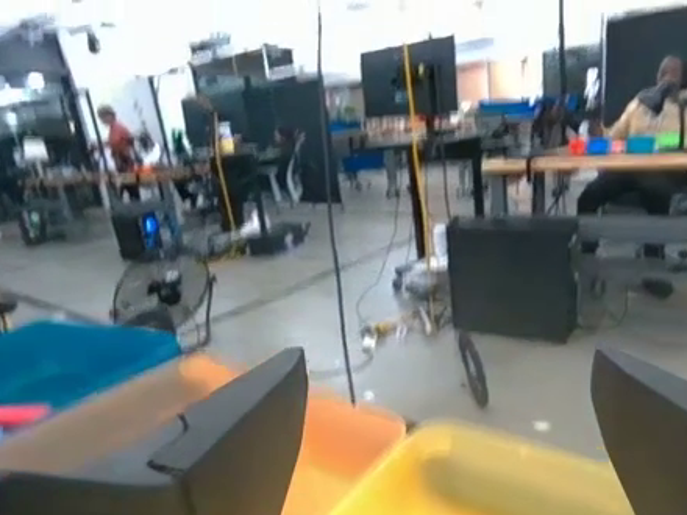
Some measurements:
Taken left-right from the claw, the yellow tray @ x=476, y=497 is located 3.6 cm to the right.
Only counting the approach direction, the yellow tray @ x=476, y=497 is forward of the fingertip plane by 15.6 cm.
